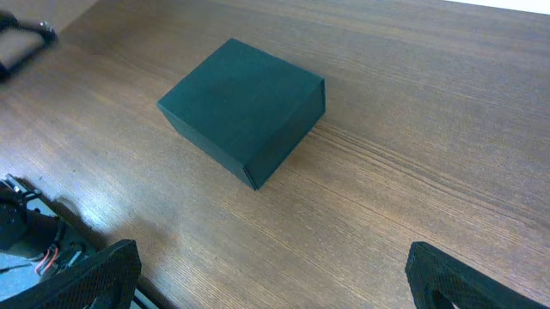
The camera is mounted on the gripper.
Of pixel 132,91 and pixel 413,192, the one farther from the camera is pixel 132,91.
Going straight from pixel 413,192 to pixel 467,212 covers 6.7 centimeters.
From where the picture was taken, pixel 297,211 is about 40.6 centimeters away.
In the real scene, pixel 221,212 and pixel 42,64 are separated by 69.7 centimeters, point to point.
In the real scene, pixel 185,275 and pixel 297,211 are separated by 18.3 centimeters, point to point.
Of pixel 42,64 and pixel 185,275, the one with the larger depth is pixel 42,64.
